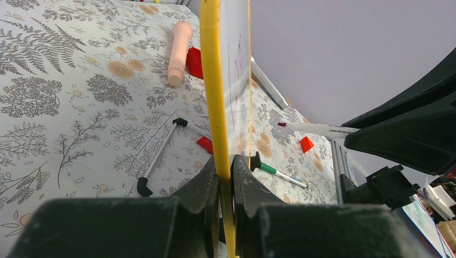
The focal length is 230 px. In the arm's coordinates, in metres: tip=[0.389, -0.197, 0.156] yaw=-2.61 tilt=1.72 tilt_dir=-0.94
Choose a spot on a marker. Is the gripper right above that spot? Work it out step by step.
Marker: at (331, 131)
Going straight down, the gripper lands at: (139, 245)
Offset right in the picture ≈ 0.084 m
Offset up in the picture ≈ 0.049 m
Picture right, in the arm's axes = (cos(yaw), sin(yaw)) = (cos(-2.61), sin(-2.61)) = (-0.862, -0.507)
Picture up, in the arm's axes = (-sin(yaw), cos(yaw)) = (0.507, -0.862)
Move = offset right × picture right + offset up × picture up = 0.084 × (-0.862, -0.507) + 0.049 × (0.507, -0.862) = (-0.048, -0.085) m
New position = tip + move = (0.389, -0.197) + (-0.048, -0.085) = (0.341, -0.282) m
Length of the move = √((-0.048)² + (-0.085)²) = 0.098 m
Lined up (within 0.02 m)? 0.098 ≥ 0.02, so no
